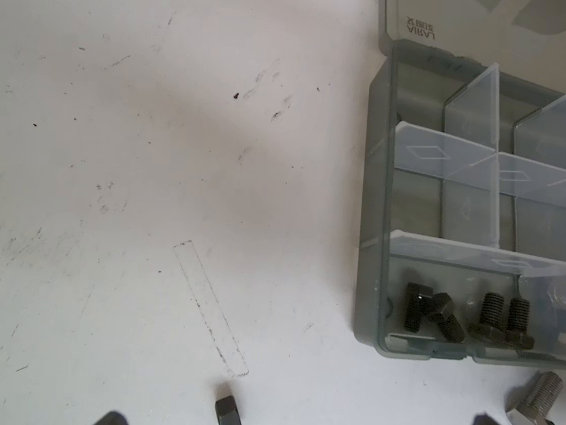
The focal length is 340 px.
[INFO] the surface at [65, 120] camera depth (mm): 229
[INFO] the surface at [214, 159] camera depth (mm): 245
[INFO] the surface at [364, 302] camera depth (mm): 223
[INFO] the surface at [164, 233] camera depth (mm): 226
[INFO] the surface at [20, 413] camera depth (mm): 188
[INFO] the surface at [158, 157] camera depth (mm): 237
